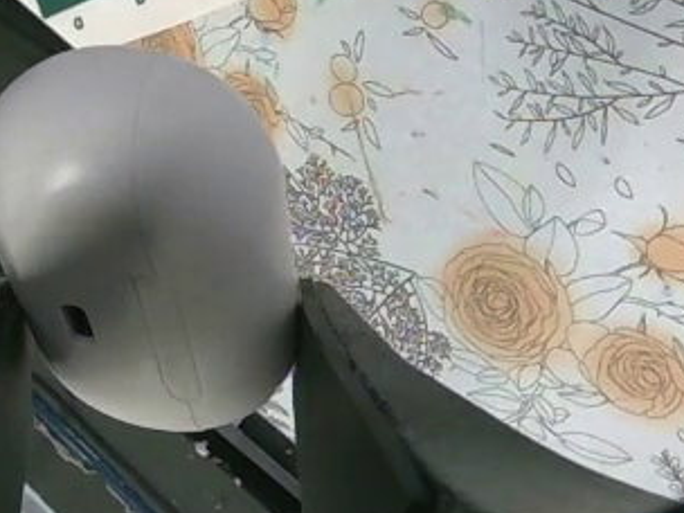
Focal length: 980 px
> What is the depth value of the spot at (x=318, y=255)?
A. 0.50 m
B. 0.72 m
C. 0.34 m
C.
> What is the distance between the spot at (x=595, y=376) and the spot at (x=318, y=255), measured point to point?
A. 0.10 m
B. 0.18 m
A.
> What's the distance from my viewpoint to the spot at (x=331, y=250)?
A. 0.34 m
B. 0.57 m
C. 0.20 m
A.
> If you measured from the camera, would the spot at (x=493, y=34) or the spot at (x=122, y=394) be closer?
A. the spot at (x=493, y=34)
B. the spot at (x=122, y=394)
B.
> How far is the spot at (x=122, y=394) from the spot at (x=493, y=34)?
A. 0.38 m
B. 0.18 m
B.
